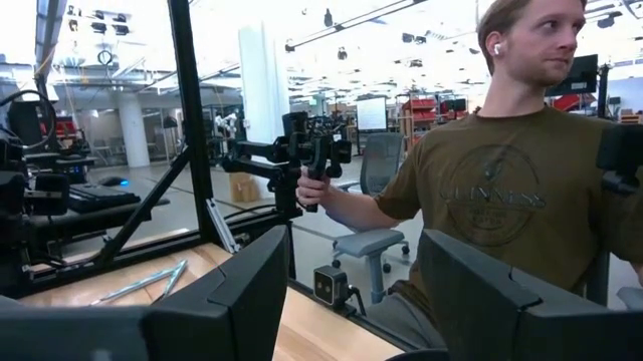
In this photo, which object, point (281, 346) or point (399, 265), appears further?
point (399, 265)

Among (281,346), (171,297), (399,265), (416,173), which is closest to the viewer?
(171,297)

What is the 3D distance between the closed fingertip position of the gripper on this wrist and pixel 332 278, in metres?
0.365

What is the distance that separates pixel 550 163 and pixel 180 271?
2.308 feet

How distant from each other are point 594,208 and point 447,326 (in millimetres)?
623

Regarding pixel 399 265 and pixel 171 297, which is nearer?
pixel 171 297

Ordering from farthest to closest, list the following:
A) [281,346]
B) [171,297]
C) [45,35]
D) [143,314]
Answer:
[45,35], [281,346], [171,297], [143,314]

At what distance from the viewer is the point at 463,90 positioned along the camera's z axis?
188.42 inches

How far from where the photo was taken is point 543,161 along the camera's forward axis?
1.859ft

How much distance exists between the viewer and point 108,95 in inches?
161.94

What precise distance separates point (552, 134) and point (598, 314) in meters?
0.659

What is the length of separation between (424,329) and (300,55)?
185.89 inches

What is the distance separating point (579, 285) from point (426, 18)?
4.792m

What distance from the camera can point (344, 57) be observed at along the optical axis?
480.3 centimetres

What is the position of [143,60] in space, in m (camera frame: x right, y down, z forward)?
(-2.456, -1.669, 4.371)

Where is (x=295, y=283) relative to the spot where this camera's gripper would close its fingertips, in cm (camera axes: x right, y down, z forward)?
(-5.9, 15.1, 44.5)

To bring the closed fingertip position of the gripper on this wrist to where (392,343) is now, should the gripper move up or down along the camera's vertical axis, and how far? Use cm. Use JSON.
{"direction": "down", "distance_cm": 17.4}

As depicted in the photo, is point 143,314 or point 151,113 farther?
point 151,113

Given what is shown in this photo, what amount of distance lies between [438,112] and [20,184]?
4754 millimetres

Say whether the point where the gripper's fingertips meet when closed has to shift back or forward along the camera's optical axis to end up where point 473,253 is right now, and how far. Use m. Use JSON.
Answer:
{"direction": "back", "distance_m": 0.026}

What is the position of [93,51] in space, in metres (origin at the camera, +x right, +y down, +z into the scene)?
(-2.934, -1.683, 4.096)

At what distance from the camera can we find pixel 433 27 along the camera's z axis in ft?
14.934

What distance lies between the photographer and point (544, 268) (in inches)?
22.12

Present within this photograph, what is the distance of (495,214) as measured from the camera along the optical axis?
59.3cm

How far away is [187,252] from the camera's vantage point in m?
0.727

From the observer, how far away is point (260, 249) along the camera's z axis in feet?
0.282

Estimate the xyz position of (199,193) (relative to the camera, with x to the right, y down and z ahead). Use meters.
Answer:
(-0.293, 0.022, 0.761)
